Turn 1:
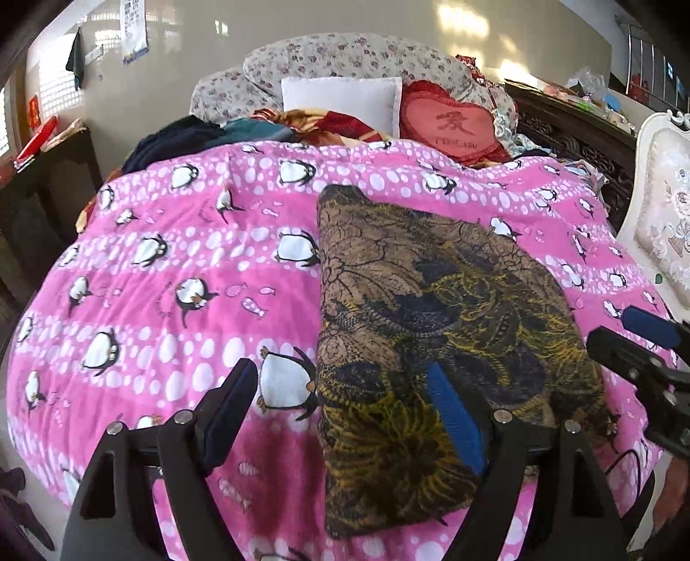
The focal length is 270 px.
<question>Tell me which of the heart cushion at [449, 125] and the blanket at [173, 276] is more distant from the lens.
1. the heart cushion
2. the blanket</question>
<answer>1</answer>
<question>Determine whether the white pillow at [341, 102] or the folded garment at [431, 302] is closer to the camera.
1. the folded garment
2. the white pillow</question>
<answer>1</answer>
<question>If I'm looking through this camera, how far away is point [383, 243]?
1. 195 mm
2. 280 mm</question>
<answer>1</answer>
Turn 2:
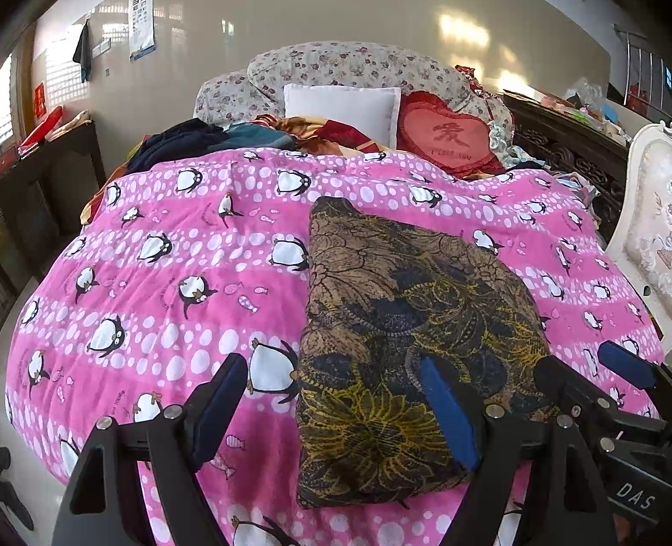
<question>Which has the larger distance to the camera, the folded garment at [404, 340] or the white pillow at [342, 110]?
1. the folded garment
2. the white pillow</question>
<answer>2</answer>
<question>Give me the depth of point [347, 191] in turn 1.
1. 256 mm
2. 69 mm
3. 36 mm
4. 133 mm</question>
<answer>1</answer>
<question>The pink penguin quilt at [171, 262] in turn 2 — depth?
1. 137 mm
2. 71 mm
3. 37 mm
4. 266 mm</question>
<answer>4</answer>
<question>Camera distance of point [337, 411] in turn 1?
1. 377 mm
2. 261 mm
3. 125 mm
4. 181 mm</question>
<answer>3</answer>
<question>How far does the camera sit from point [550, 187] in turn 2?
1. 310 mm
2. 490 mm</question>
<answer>2</answer>
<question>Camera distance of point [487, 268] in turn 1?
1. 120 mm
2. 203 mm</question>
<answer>2</answer>
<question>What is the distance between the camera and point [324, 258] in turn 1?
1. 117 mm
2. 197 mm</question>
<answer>2</answer>
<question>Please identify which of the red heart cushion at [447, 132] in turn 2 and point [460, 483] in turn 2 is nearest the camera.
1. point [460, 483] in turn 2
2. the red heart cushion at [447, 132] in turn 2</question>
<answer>1</answer>
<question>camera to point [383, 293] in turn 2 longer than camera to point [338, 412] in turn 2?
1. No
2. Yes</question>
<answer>2</answer>
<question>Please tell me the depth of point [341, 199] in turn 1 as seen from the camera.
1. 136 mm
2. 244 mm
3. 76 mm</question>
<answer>2</answer>
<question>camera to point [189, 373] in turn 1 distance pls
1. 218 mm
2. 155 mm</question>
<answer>2</answer>
